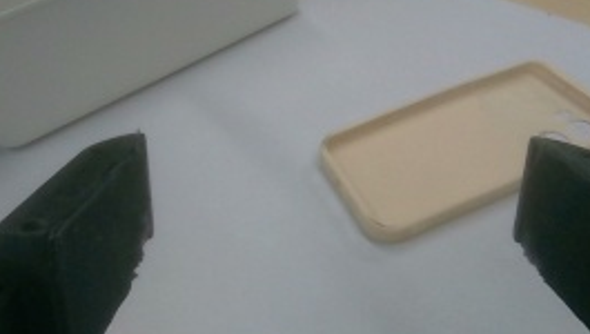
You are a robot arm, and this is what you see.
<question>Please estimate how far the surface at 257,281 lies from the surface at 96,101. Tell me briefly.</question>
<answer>Close to 18.6 centimeters.</answer>
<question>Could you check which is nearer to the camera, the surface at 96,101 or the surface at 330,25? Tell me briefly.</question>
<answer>The closer one is the surface at 96,101.</answer>
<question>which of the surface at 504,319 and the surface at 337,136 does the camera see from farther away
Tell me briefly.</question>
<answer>The surface at 337,136 is more distant.</answer>
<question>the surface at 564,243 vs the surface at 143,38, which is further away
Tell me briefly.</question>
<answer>It would be the surface at 143,38.</answer>
